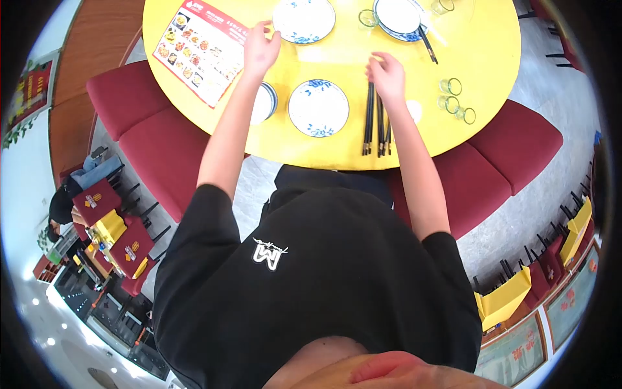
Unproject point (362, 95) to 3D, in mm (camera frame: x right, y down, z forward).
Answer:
(162, -257, 491)

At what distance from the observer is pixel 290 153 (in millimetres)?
617

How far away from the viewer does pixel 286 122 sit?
22.32 inches

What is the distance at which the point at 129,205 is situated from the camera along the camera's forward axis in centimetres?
165.5

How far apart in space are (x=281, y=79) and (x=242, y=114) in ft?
0.817

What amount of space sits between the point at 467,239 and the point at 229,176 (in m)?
2.104

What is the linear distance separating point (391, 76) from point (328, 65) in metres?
0.211

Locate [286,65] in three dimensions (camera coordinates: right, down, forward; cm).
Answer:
(-5.0, -34.6, 48.3)

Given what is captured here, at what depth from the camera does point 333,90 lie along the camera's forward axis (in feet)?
1.558

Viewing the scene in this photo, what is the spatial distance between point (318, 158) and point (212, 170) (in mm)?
353

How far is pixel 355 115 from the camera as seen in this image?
0.522m

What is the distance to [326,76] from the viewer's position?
0.477 meters

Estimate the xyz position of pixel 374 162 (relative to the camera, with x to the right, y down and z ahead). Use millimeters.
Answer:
(220, -83, 586)

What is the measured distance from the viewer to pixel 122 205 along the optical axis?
1556 mm

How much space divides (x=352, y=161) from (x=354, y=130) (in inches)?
3.85

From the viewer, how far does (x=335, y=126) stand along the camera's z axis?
528 mm

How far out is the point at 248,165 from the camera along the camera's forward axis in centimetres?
144.9
